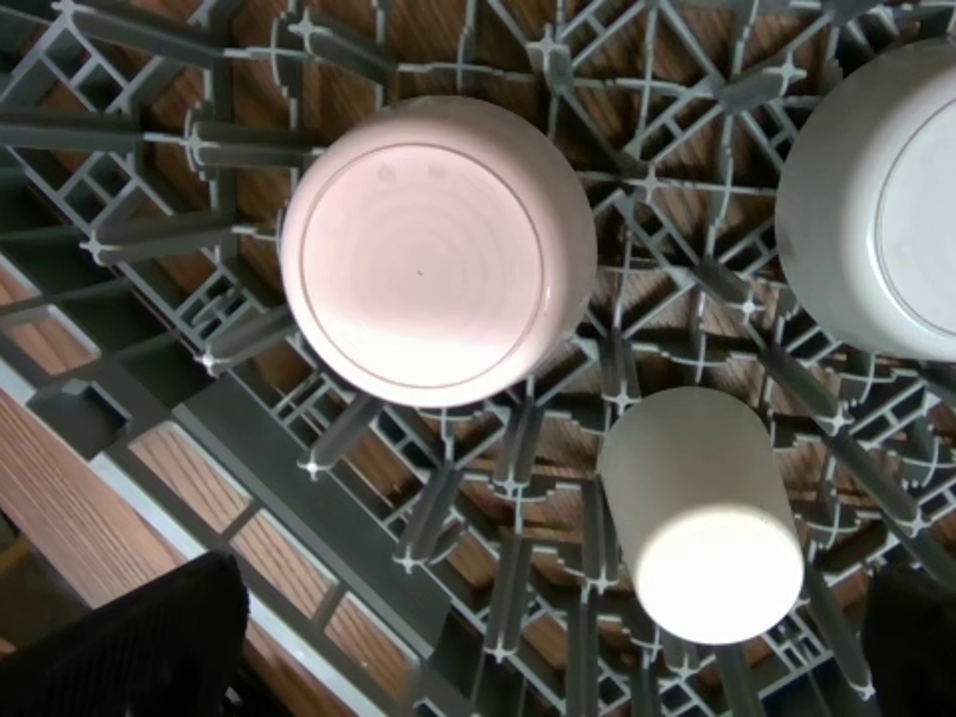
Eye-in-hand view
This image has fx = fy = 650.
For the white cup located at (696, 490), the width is 61 mm.
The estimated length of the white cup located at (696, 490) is 102 mm.
